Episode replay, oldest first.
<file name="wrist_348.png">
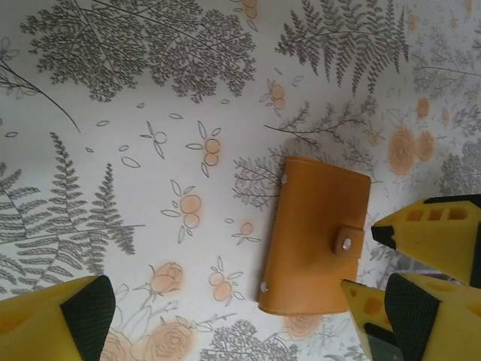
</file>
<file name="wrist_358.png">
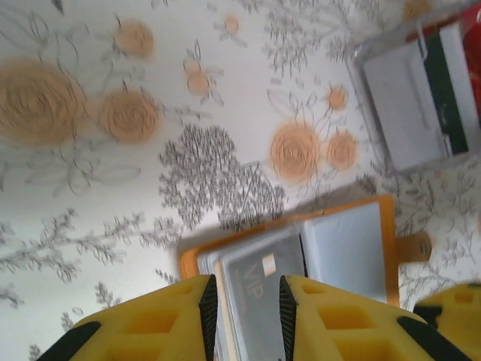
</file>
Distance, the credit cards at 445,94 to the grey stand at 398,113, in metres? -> 0.030
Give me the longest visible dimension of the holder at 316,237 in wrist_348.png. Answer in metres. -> 0.103
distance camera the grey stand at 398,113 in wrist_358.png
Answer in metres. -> 0.212
